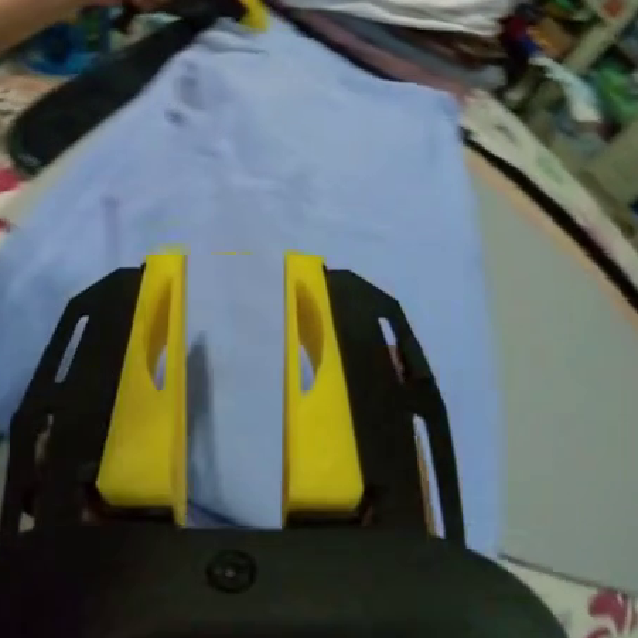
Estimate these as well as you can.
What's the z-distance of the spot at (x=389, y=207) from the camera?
Depth: 534 mm.
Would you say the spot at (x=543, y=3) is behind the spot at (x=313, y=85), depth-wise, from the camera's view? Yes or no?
yes
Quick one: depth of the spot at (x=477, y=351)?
That's 520 mm.
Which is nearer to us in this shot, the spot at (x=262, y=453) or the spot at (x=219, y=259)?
The spot at (x=262, y=453) is nearer.
